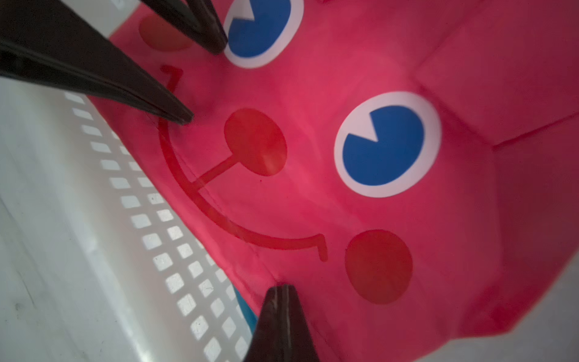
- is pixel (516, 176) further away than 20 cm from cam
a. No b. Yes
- a
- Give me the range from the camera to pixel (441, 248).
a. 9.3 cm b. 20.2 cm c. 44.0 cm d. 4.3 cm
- a
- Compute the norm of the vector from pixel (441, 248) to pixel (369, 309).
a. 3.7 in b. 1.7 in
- b
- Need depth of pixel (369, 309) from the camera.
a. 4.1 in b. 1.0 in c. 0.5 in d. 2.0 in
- a
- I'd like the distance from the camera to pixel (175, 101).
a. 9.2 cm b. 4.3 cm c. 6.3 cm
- a
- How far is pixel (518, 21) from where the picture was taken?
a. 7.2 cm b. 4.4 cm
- a
